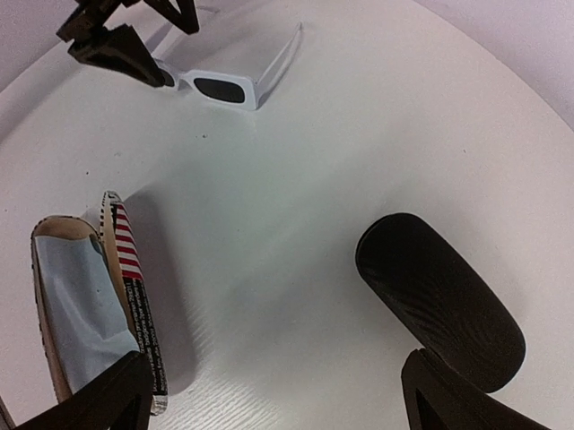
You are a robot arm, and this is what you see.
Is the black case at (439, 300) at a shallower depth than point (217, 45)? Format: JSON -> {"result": true}
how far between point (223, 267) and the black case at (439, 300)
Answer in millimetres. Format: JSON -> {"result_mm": 155}
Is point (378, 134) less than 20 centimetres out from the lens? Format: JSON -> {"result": false}
